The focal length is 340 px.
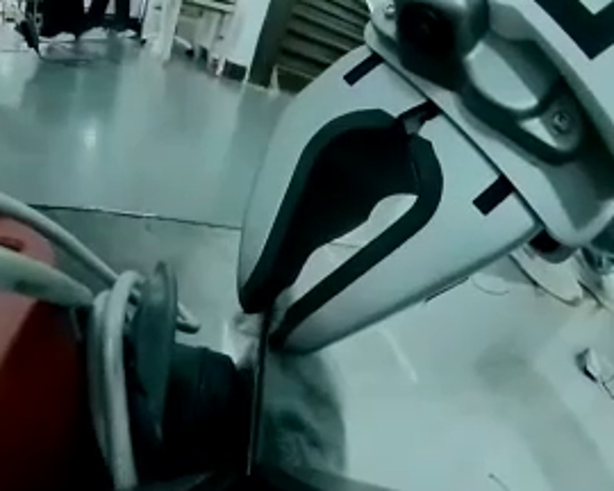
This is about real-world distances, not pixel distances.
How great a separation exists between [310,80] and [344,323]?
2.414 metres

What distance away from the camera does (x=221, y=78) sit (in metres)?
1.809

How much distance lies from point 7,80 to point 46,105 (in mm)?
335

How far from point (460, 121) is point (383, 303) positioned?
69 millimetres

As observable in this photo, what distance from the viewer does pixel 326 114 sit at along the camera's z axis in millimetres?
140

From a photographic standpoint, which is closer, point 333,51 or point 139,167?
point 139,167

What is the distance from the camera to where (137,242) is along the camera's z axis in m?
0.346

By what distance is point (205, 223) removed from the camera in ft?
1.382

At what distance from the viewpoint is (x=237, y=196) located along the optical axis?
52.3cm

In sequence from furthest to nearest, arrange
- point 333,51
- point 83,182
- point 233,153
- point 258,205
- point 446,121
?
point 333,51 > point 233,153 > point 83,182 > point 258,205 > point 446,121

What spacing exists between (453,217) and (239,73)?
6.968 ft

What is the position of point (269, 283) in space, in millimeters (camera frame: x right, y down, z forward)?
(-15, 15, 142)

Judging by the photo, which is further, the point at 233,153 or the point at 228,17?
the point at 228,17

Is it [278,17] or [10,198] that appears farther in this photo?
[278,17]

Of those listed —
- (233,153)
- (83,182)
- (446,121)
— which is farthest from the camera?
(233,153)

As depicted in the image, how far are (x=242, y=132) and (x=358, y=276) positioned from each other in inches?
32.85

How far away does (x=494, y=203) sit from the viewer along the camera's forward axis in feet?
0.370

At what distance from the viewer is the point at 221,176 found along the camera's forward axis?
1.878 feet

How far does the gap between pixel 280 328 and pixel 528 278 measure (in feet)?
2.859

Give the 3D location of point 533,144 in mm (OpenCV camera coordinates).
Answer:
(72, -34, 105)

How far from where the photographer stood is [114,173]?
1.453 ft

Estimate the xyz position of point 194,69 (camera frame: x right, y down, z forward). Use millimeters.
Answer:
(-585, -1002, 1792)

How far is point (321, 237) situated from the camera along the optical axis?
0.176m
